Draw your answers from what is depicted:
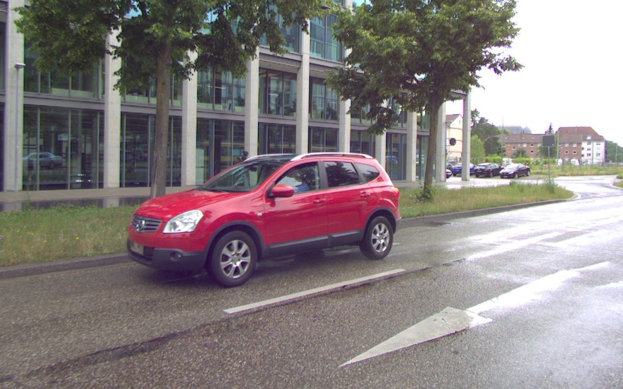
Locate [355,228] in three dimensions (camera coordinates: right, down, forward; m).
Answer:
(0.64, 0.48, 7.02)

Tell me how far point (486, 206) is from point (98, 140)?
16.4 meters

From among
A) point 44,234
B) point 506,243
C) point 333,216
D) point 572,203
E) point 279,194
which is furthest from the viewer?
point 572,203

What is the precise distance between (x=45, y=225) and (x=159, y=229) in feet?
16.6

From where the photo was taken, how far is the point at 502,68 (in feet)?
56.7

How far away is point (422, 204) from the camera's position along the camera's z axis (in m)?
15.0

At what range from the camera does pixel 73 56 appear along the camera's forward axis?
8.42 m

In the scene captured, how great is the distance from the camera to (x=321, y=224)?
655 cm

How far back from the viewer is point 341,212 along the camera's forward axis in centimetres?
679

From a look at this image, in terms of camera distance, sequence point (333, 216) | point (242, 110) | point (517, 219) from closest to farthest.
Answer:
point (333, 216)
point (517, 219)
point (242, 110)

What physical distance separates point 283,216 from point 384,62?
10.6 metres

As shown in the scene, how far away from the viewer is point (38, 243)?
7.28 metres

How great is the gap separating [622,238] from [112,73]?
11519mm

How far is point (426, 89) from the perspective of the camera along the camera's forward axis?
54.8ft

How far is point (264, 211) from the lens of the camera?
5847 mm

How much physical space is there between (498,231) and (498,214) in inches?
162

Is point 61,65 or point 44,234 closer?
point 44,234

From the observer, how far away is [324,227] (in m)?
6.58

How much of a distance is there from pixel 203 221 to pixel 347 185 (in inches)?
114

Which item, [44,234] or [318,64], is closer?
[44,234]

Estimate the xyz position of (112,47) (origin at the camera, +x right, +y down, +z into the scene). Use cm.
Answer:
(-371, -264, 824)

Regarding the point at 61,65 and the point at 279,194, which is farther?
the point at 61,65

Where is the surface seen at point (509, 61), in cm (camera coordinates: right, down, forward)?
(712, -462, 1706)
